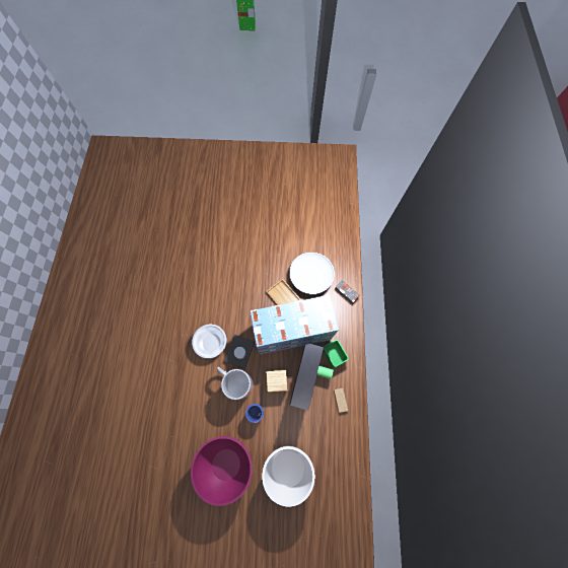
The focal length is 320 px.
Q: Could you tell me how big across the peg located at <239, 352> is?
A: 0.03 m
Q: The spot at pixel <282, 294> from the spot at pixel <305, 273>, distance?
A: 0.10 m
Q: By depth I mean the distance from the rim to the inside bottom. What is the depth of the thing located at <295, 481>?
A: 0.08 m
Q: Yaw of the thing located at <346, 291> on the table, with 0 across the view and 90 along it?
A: 44°
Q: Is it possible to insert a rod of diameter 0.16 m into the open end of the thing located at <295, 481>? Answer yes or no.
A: no
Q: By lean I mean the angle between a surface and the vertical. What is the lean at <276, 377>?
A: 90°
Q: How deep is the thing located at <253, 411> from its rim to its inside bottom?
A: 0.04 m
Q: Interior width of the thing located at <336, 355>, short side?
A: 0.04 m
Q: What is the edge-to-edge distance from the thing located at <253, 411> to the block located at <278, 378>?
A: 0.04 m
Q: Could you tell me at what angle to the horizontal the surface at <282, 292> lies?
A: 1°
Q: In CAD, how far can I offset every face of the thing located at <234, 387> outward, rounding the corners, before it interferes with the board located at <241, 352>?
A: 0.01 m
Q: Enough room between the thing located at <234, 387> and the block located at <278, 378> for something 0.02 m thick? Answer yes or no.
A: yes
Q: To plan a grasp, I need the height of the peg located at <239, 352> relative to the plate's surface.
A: 0.02 m
